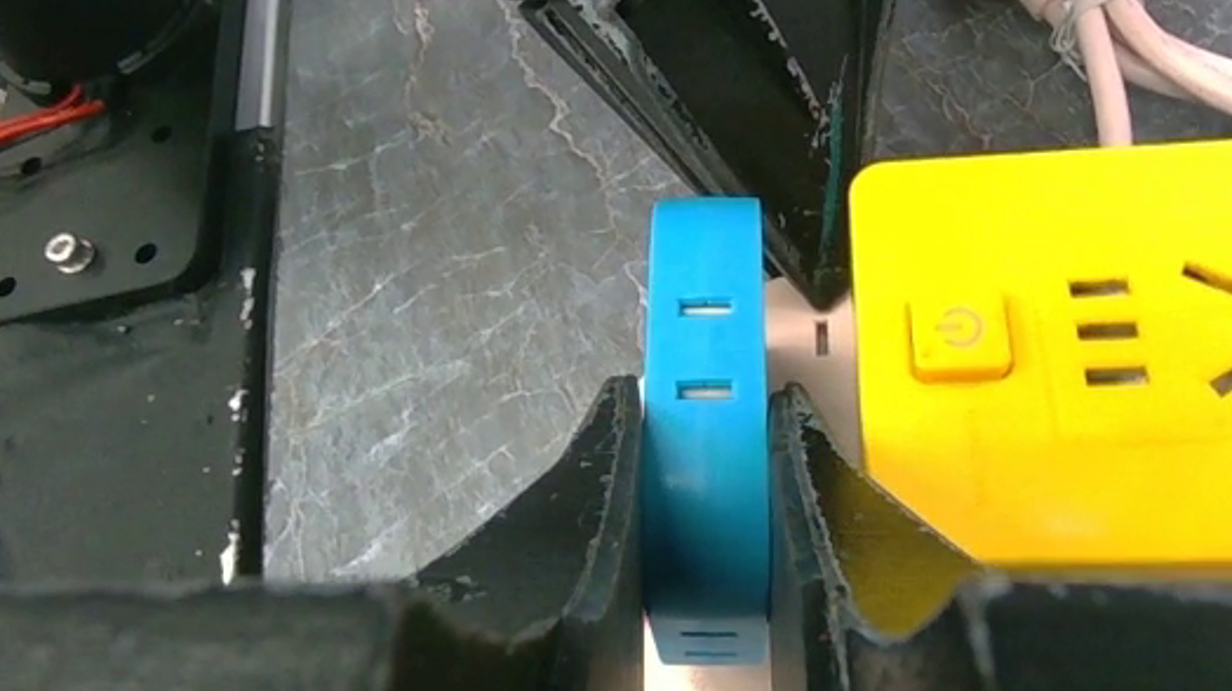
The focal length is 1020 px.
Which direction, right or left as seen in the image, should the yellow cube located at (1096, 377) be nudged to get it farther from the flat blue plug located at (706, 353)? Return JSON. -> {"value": "right"}
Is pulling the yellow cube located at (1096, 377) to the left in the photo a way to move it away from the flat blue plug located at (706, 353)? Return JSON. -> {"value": "no"}
